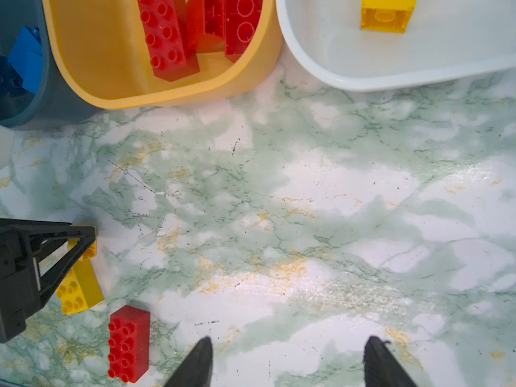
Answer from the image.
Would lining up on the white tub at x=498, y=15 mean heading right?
Yes
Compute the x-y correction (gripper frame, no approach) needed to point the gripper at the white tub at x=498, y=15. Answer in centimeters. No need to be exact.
Shift 14 cm to the right and 11 cm up.
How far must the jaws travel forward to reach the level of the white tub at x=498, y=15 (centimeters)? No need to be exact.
Estimated 15 cm.
